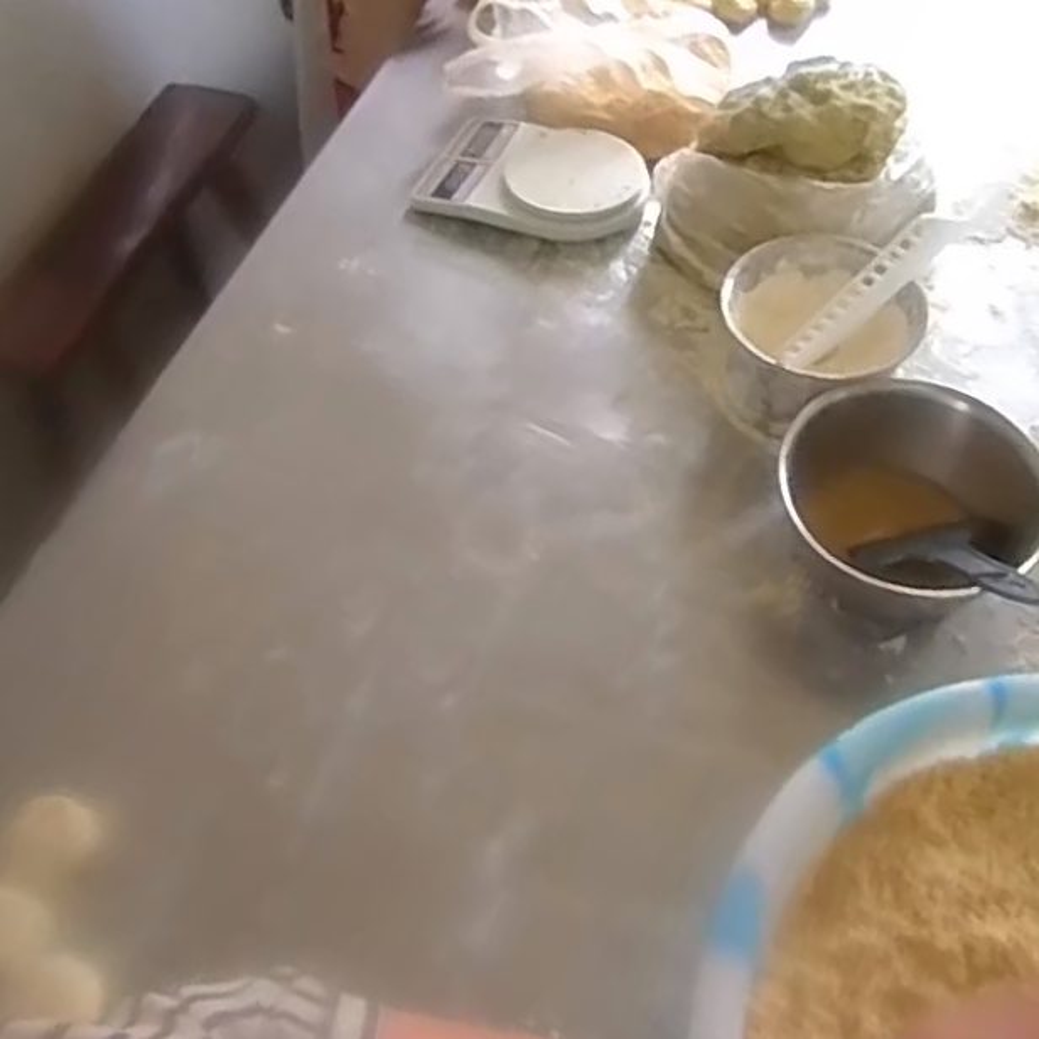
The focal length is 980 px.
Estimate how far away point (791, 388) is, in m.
0.740
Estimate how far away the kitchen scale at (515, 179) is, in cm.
96.4
